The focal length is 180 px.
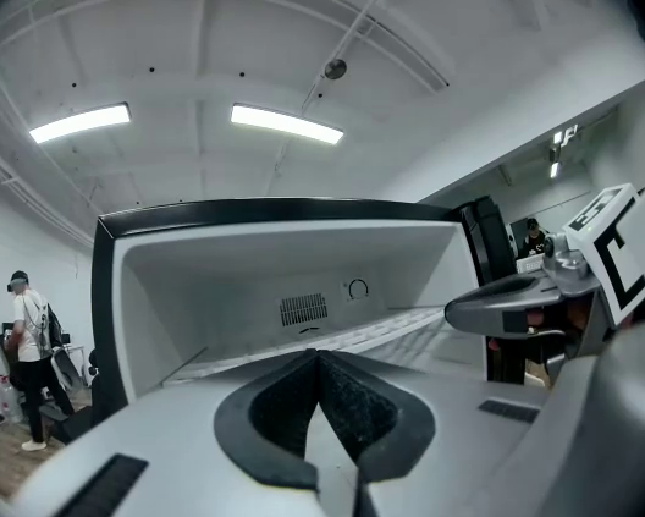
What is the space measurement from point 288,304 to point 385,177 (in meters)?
3.13

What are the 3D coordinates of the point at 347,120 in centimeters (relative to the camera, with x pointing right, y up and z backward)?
(41.9, 219.8, -253.2)

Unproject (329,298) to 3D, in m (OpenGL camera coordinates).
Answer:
(0.013, -0.077, -0.348)

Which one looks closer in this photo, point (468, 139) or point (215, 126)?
point (468, 139)

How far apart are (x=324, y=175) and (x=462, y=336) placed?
4.12 meters

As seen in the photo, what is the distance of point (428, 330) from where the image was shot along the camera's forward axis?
276 millimetres

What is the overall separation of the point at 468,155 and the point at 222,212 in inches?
107.40

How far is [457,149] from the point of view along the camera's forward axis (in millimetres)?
1834

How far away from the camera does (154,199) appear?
3.11 metres

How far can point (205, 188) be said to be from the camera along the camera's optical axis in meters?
3.40

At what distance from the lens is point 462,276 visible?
0.22 m

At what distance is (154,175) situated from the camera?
2512 mm

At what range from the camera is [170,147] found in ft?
6.98

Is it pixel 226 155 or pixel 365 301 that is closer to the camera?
pixel 365 301

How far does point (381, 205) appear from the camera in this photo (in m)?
0.17

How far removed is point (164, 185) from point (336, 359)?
4.50 m

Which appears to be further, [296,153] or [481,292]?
[296,153]
